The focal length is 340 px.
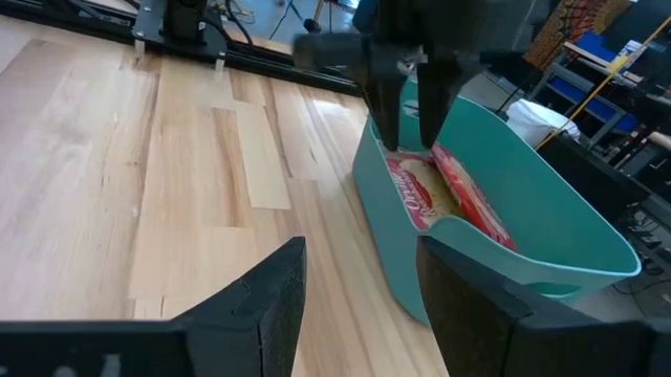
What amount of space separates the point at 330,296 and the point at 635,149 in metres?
2.593

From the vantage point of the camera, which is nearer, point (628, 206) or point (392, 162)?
point (392, 162)

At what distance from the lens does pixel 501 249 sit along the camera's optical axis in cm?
21.0

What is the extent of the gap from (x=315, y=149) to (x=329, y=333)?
24.8cm

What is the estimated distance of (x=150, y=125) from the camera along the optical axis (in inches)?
14.14

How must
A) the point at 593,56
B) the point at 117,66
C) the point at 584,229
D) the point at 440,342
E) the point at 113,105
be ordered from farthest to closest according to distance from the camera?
the point at 593,56, the point at 117,66, the point at 113,105, the point at 584,229, the point at 440,342

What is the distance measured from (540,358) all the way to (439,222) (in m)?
0.190

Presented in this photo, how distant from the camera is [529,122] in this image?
2.105 metres

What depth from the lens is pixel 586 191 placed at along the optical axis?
1.885 m

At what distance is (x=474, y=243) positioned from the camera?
0.221 m

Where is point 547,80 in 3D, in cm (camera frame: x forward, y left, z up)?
(401.2, -252.7, 129.4)

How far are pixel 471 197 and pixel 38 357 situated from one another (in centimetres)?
32.4

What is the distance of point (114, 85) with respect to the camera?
387 millimetres

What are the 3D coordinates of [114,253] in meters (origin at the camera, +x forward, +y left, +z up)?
(0.240, 0.155, -0.046)

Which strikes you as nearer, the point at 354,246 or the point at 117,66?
the point at 354,246

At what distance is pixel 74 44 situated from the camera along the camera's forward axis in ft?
1.378

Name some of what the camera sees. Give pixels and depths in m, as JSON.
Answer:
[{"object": "teal basket", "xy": [545, 214], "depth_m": 0.353}]

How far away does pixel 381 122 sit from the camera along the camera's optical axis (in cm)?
26.2
